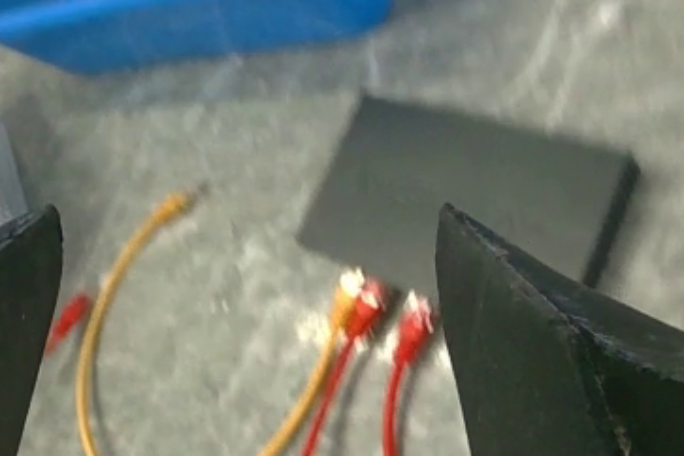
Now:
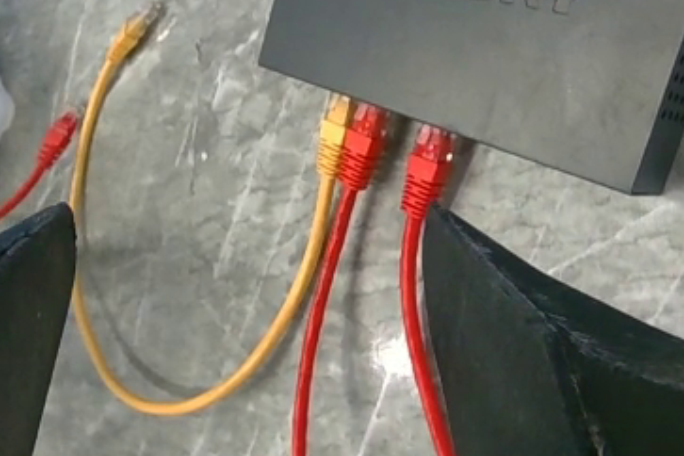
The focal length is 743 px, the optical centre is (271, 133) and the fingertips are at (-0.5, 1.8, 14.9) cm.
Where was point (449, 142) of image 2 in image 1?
[431, 313]
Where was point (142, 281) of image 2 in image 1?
[147, 405]
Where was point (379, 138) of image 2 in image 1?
[379, 305]
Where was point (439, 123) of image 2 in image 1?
[429, 297]
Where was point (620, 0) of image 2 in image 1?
[551, 237]
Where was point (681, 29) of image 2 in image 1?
[585, 260]
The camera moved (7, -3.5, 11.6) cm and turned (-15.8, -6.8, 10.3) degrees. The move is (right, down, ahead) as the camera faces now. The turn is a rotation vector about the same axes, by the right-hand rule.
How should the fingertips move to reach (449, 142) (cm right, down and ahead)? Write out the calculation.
Match in image 1: (431, 313)
Lens distortion: small
Corrected for the turn = (431, 313) rotated by (15.8, 6.8, -10.3) degrees = (533, 68)
Disparity in x = 533 - 449 = 84 px
Pixels from centre = 533 - 271 = 262 px
Depth = (focal length * move right - pixels from centre * move ahead) / disparity = (743 * 7 - 262 * 11.6) / 84 = (5201 - 3039.2) / 84 = 2161.8 / 84 = 25.7 cm
Right of the camera = (x - centre x) * depth / focal length = (449 - 271) * 25.7 / 743 = 6.2 cm
Down from the camera = (y - centre y) * depth / focal length = (142 - 133) * 25.7 / 743 = 0.3 cm
Offset = (right, down, depth) - fingertips = (6.2, 0.3, 25.7) - (-0.5, 1.8, 14.9) = (6.7, -1.5, 10.8) cm
Between the fingers? no
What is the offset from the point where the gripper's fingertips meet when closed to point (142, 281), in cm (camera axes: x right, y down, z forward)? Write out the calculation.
Match in image 1: (147, 405)
Lens distortion: small
Corrected for the turn = (147, 405) rotated by (15.8, 6.8, -10.3) degrees = (270, 197)
Disparity in x = 270 - 142 = 128 px
Pixels from centre = 270 - 271 = -1 px
Depth = (focal length * move right - pixels from centre * move ahead) / disparity = (743 * 7 - (-1) * 11.6) / 128 = (5201 - (-11.6)) / 128 = 5212.6 / 128 = 40.7 cm
Right of the camera = (x - centre x) * depth / focal length = (142 - 271) * 40.7 / 743 = -7.1 cm
Down from the camera = (y - centre y) * depth / focal length = (281 - 133) * 40.7 / 743 = 8.1 cm
Offset = (right, down, depth) - fingertips = (-7.1, 8.1, 40.7) - (-0.5, 1.8, 14.9) = (-6.6, 6.3, 25.8) cm
Between the fingers? no
